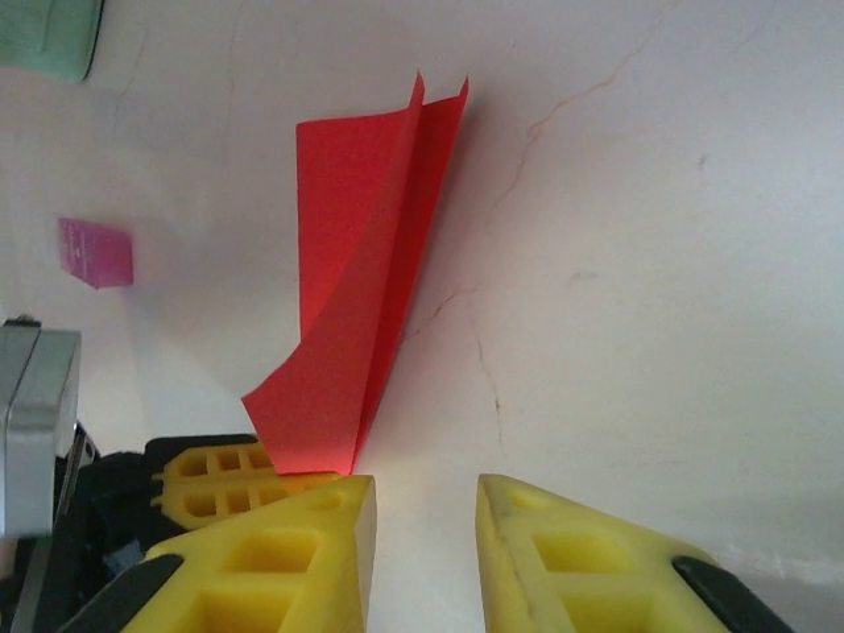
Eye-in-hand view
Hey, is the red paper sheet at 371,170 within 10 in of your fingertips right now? Yes.
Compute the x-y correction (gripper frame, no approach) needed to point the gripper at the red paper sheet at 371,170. Left by 0.7 in, up by 1.5 in.
